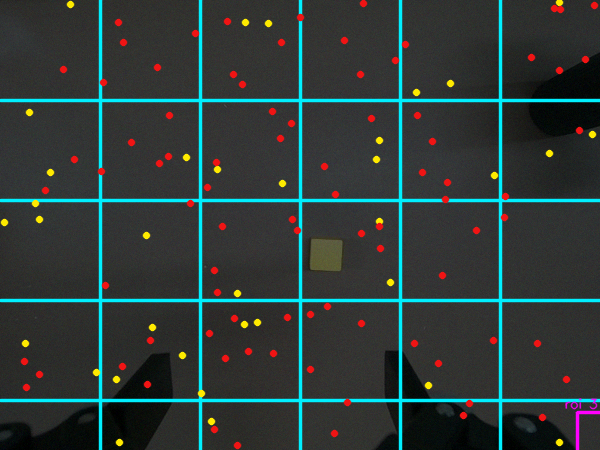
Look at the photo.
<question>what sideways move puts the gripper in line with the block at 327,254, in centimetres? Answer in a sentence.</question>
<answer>My estimate is 5.4 centimetres to the right.</answer>
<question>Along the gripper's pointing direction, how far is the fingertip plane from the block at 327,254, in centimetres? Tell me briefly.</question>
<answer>40.6 centimetres in the pointing direction.</answer>
